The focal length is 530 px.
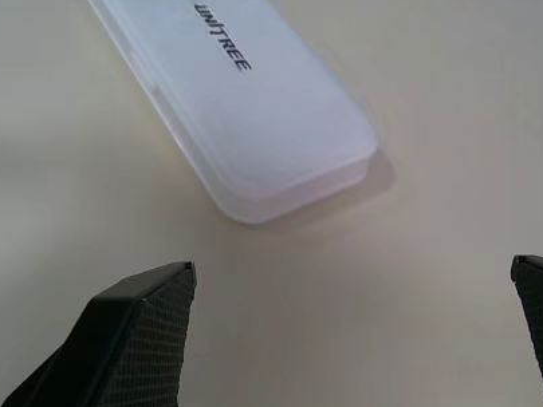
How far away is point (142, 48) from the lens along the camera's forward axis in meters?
0.24

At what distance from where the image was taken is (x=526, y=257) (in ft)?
0.31

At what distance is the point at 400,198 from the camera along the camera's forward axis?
0.24 meters

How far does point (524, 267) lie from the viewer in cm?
9.4

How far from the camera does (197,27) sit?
0.829ft

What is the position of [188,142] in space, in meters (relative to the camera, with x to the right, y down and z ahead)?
(-0.034, -0.025, 0.223)

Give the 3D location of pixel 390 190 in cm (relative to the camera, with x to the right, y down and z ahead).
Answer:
(5.5, -0.6, 24.0)

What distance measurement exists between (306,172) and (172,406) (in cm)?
14.4

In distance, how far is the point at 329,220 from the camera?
22.4cm

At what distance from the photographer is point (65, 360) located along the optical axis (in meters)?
0.07

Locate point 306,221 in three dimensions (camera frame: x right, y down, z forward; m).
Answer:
(0.015, 0.008, 0.222)

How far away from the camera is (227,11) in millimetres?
262

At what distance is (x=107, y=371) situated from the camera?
0.210ft
